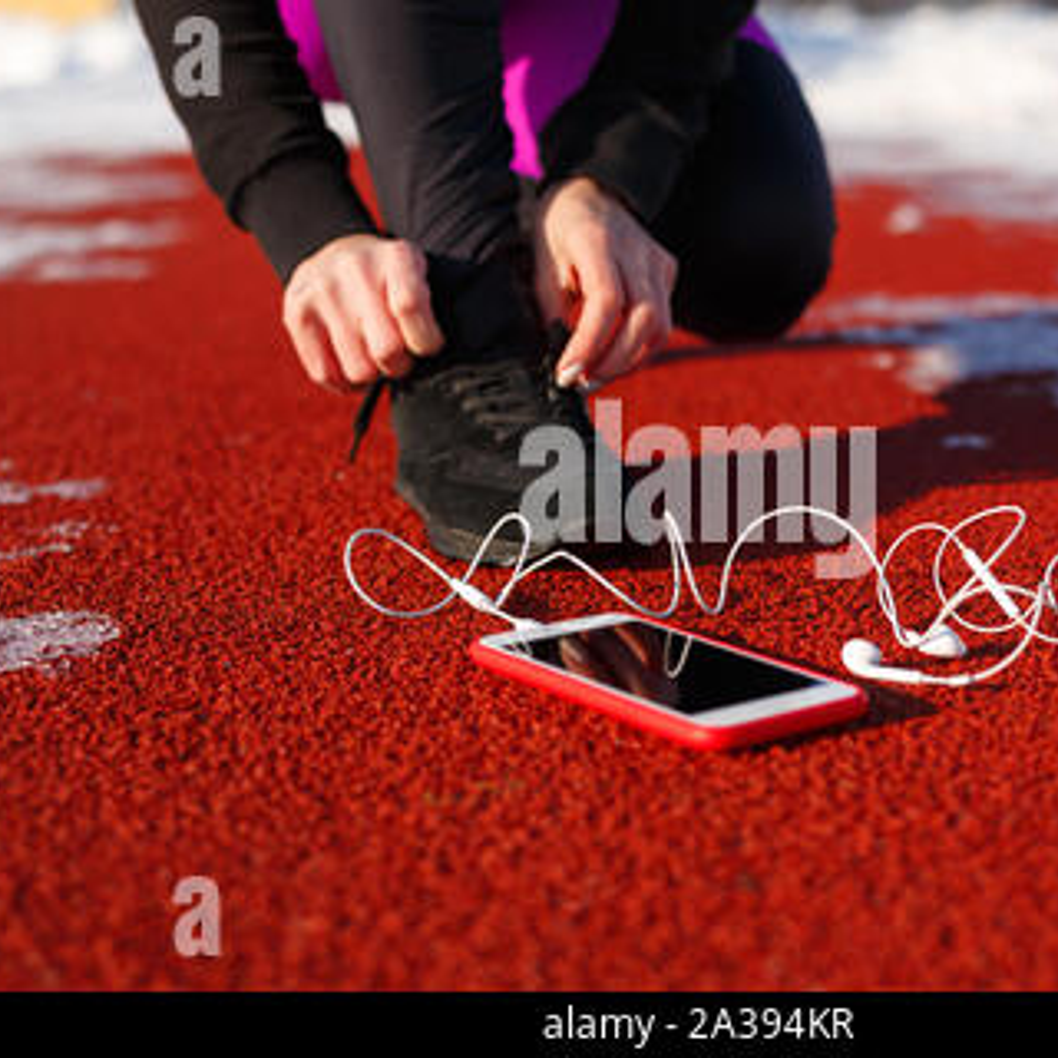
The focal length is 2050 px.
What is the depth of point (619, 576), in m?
0.821
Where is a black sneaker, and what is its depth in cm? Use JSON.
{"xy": [497, 431], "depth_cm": 83.3}
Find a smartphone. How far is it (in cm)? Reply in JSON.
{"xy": [672, 679], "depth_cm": 69.4}
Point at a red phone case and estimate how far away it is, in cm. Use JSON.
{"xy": [669, 722], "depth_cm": 66.6}
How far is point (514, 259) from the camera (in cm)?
85.9
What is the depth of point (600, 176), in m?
0.890
